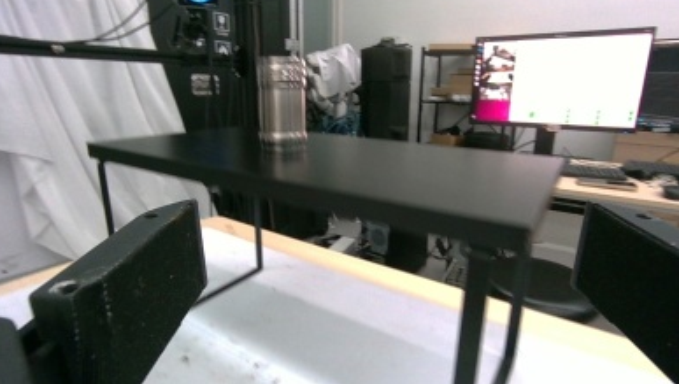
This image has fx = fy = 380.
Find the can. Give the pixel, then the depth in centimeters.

(281, 102), 32 cm

